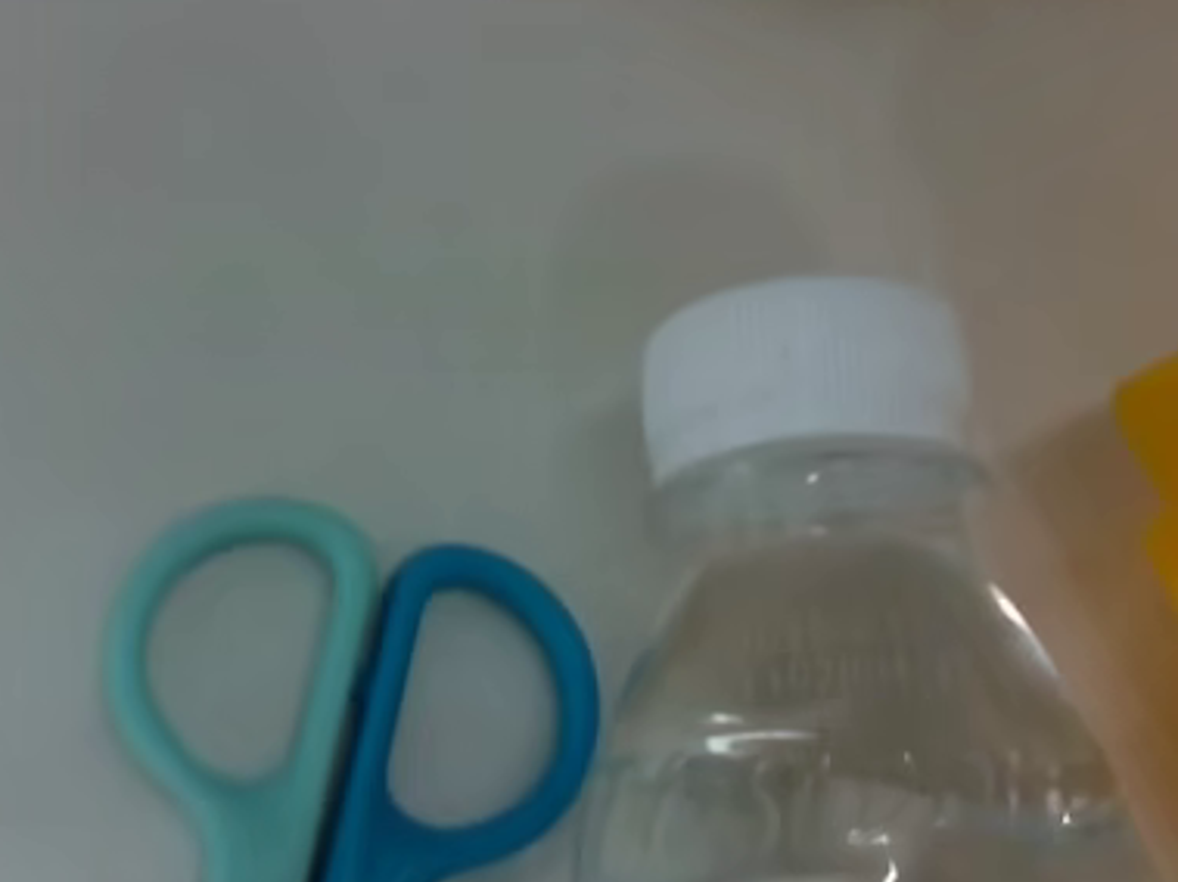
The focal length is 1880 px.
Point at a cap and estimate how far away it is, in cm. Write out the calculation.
Location: (822, 355)
Endpoints: (646, 389), (960, 350)
Size in the image = √((960 − 646)² + (389 − 350)²) = 316 px
Physical size ≈ 3.1 cm
Depth = focal length × physical size / size in the image = 1880 × 3.1 / 316 = 18.4 cm
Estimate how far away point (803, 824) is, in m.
0.179
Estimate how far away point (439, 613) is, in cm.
20.5
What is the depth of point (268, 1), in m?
0.217
